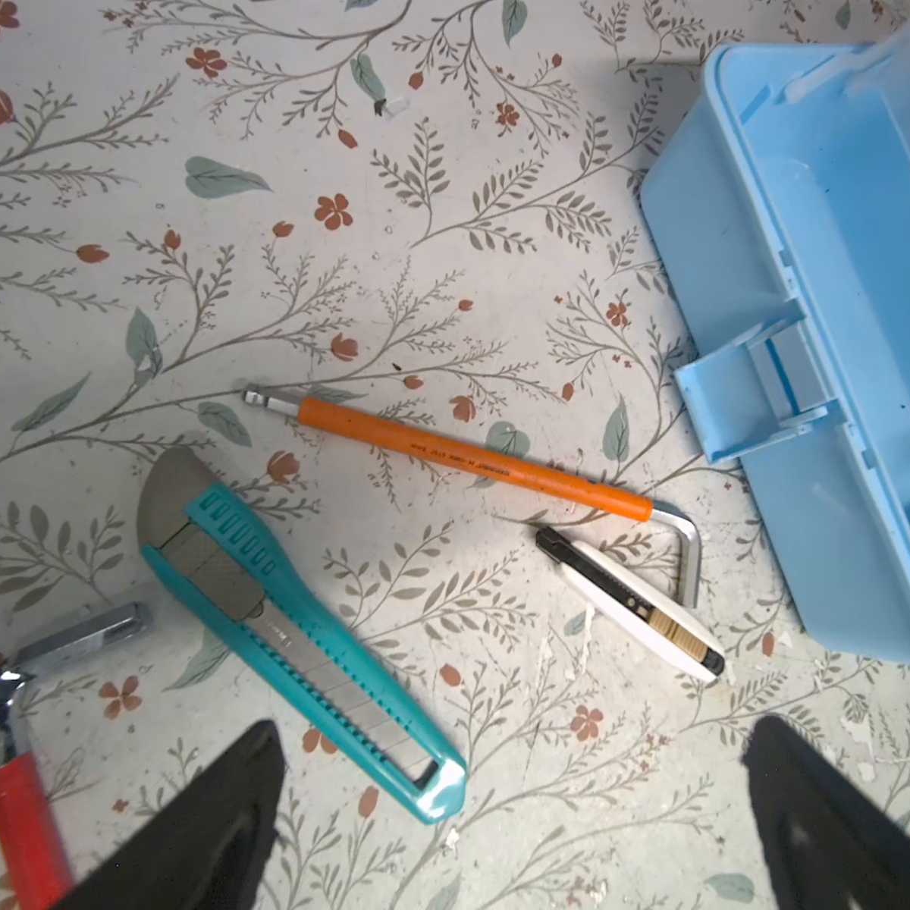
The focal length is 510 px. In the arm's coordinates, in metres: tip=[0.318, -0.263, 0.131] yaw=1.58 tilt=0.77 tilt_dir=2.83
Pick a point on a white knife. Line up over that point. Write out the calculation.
White knife: at (629, 604)
Where the gripper would land: (425, 670)
Gap right in the picture ≈ 0.088 m
Gap up in the picture ≈ 0.023 m
Picture right, in the arm's axes = (cos(yaw), sin(yaw)) = (cos(1.58), sin(1.58)) = (-0.009, 1.000)
Picture up, in the arm's axes = (-sin(yaw), cos(yaw)) = (-1.000, -0.009)
Move = gap right * picture right + gap up * picture up = 0.088 * (-0.009, 1.000) + 0.023 * (-1.000, -0.009) = (-0.024, 0.088) m
Goal = tip + move = (0.318, -0.263) + (-0.024, 0.088) = (0.294, -0.175) m
Distance to move = sqrt((-0.024)^2 + 0.088^2) = 0.091 m
Lined up before moving (within 0.02 m)? 0.091 >= 0.02, so no
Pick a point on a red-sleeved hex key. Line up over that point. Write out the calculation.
Red-sleeved hex key: at (15, 787)
Where the gripper would land: (425, 670)
Gap right in the picture ≈ -0.124 m
Gap up in the picture ≈ -0.025 m
Picture right, in the arm's axes = (cos(yaw), sin(yaw)) = (cos(1.58), sin(1.58)) = (-0.009, 1.000)
Picture up, in the arm's axes = (-sin(yaw), cos(yaw)) = (-1.000, -0.009)
Move = gap right * picture right + gap up * picture up = -0.124 * (-0.009, 1.000) + (-0.025) * (-1.000, -0.009) = (0.026, -0.124) m
Goal = tip + move = (0.318, -0.263) + (0.026, -0.124) = (0.344, -0.387) m
Distance to move = sqrt(0.026^2 + (-0.124)^2) = 0.127 m
Lined up before moving (within 0.02 m)? 0.127 >= 0.02, so no
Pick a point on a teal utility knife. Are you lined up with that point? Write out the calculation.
Teal utility knife: at (298, 630)
Where the gripper would land: (425, 670)
Gap right in the picture ≈ -0.048 m
Gap up in the picture ≈ 0.015 m
Picture right, in the arm's axes = (cos(yaw), sin(yaw)) = (cos(1.58), sin(1.58)) = (-0.009, 1.000)
Picture up, in the arm's axes = (-sin(yaw), cos(yaw)) = (-1.000, -0.009)
Move = gap right * picture right + gap up * picture up = -0.048 * (-0.009, 1.000) + 0.015 * (-1.000, -0.009) = (-0.015, -0.048) m
Goal = tip + move = (0.318, -0.263) + (-0.015, -0.048) = (0.303, -0.311) m
Distance to move = sqrt((-0.015)^2 + (-0.048)^2) = 0.050 m
Lined up (within 0.02 m)? 0.050 >= 0.02, so no
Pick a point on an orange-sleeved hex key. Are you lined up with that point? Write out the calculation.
Orange-sleeved hex key: at (463, 460)
Where the gripper would land: (425, 670)
Gap right in the picture ≈ 0.012 m
Gap up in the picture ≈ 0.079 m
Picture right, in the arm's axes = (cos(yaw), sin(yaw)) = (cos(1.58), sin(1.58)) = (-0.009, 1.000)
Picture up, in the arm's axes = (-sin(yaw), cos(yaw)) = (-1.000, -0.009)
Move = gap right * picture right + gap up * picture up = 0.012 * (-0.009, 1.000) + 0.079 * (-1.000, -0.009) = (-0.079, 0.011) m
Goal = tip + move = (0.318, -0.263) + (-0.079, 0.011) = (0.239, -0.252) m
Distance to move = sqrt((-0.079)^2 + 0.011^2) = 0.080 m
Lined up (within 0.02 m)? 0.080 >= 0.02, so no
